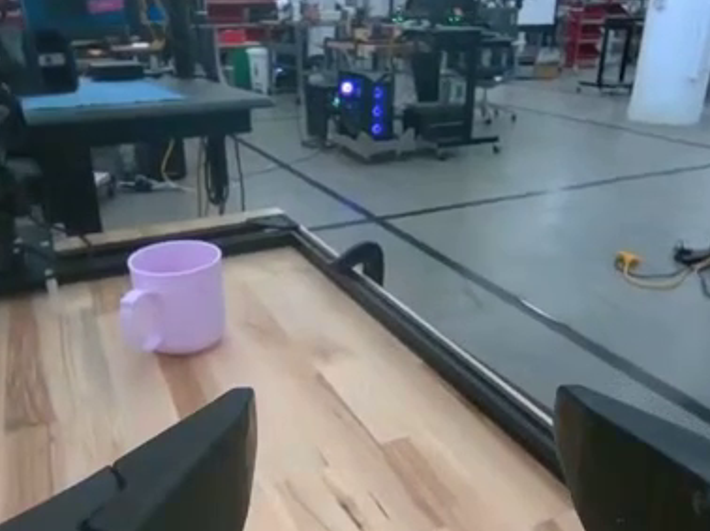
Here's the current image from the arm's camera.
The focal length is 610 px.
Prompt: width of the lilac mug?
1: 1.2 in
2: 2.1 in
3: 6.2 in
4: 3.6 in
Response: 4

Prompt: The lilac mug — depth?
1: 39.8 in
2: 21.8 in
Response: 2

